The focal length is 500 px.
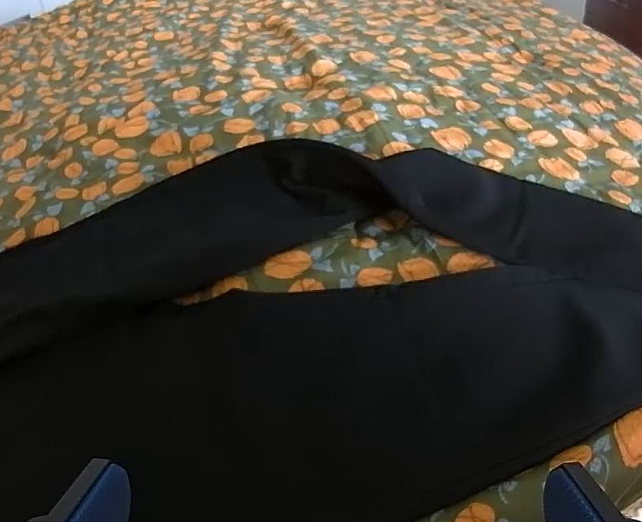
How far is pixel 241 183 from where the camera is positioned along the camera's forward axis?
20.83 inches

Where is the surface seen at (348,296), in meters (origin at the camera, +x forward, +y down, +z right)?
(0.406, 0.028, 0.022)

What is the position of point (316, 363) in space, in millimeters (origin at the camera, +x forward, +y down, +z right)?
(358, 74, -4)

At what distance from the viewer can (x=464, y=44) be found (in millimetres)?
852

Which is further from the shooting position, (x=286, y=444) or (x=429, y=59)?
(x=429, y=59)

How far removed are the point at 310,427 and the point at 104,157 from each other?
503mm

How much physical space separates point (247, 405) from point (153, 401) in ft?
0.238

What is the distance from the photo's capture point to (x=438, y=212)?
0.473 m

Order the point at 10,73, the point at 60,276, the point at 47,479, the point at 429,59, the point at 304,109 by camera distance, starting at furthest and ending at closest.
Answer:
the point at 10,73 → the point at 429,59 → the point at 304,109 → the point at 60,276 → the point at 47,479

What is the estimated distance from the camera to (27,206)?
0.573m

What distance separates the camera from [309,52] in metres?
0.826

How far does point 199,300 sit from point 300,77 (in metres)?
0.485

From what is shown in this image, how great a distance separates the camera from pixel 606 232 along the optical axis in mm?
450

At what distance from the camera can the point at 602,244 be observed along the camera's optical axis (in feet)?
1.437

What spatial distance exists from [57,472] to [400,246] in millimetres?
351

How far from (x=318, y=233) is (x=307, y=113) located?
0.256 m

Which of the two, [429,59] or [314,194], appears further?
[429,59]

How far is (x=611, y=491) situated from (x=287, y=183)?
419mm

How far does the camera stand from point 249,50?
34.55 inches

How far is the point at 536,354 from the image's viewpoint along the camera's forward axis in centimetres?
34.7

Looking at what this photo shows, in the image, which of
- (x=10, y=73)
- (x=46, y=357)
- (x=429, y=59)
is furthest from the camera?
(x=10, y=73)

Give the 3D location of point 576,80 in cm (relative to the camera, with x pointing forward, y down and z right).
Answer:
(74.3, -32.4, 43.3)

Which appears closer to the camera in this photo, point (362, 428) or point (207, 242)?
point (362, 428)
